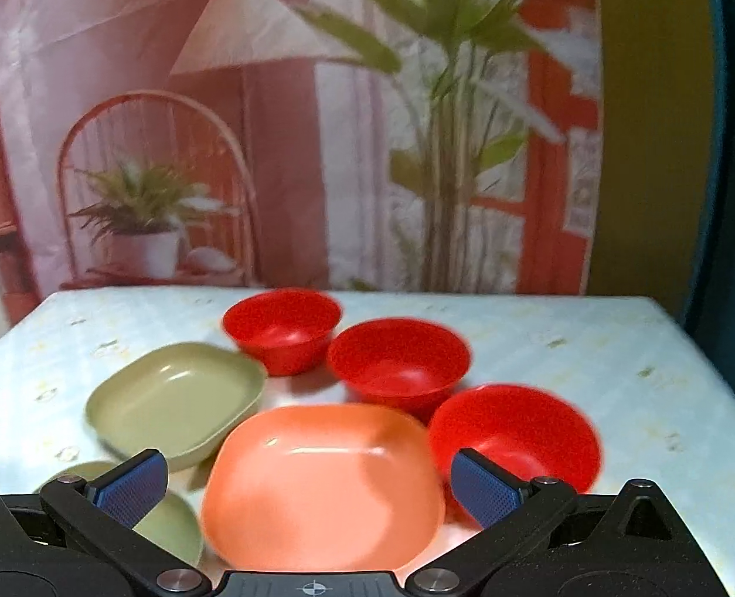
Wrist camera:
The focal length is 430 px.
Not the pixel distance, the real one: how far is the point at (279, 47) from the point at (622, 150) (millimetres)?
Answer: 505
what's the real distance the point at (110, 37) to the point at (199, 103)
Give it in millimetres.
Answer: 225
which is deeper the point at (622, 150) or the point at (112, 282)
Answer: point at (112, 282)
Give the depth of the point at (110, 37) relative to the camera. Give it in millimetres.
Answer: 553
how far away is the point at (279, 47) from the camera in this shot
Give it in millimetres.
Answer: 550
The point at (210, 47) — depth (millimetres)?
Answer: 556
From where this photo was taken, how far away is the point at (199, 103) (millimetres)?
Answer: 600
